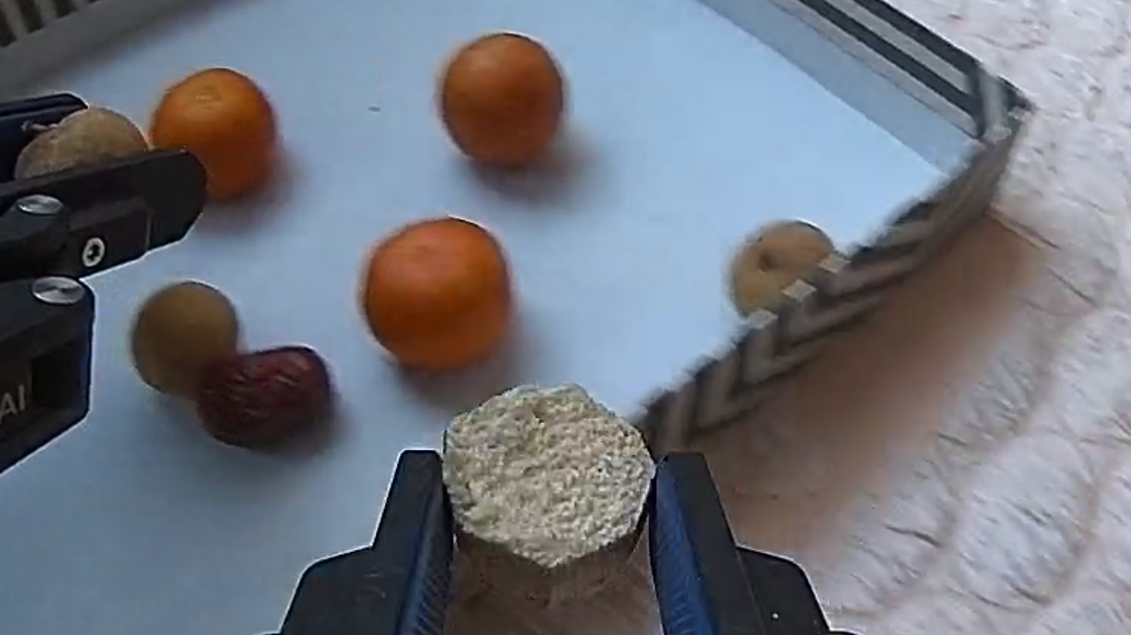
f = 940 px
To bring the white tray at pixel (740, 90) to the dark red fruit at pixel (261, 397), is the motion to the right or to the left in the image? left
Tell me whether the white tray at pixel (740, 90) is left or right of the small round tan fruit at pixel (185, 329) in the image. right
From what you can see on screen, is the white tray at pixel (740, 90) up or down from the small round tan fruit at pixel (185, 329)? up
